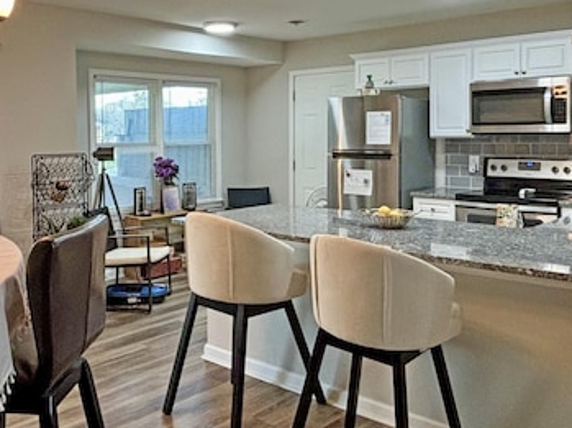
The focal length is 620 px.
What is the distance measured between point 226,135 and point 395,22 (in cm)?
232

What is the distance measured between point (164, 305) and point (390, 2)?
2925mm

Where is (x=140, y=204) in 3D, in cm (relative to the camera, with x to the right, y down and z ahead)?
(-138, -9, 581)

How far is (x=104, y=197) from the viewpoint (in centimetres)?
561

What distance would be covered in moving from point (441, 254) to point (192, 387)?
1.58 metres

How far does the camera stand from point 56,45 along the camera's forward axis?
452 centimetres

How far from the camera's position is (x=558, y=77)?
184 inches

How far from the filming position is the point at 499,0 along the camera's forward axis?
4.85 m

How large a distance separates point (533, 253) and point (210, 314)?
2.04 m

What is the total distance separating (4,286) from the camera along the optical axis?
159 centimetres

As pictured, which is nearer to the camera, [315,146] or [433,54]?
[433,54]

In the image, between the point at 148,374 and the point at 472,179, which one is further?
the point at 472,179

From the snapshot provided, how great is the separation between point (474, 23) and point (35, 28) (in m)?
3.63

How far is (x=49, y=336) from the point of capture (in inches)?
61.5

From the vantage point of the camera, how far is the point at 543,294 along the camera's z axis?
249 cm

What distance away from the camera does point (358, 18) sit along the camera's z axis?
543 centimetres

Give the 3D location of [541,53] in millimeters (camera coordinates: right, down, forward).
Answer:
(1900, -1211, 4788)

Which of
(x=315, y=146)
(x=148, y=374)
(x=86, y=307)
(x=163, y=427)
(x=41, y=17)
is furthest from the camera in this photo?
(x=315, y=146)

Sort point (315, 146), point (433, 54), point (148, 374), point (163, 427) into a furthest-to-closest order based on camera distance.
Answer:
point (315, 146) → point (433, 54) → point (148, 374) → point (163, 427)

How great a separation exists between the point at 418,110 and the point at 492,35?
866 millimetres

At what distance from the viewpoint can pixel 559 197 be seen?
16.3 feet

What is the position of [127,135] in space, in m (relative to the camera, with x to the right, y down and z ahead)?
(-1.55, -0.77, 5.94)
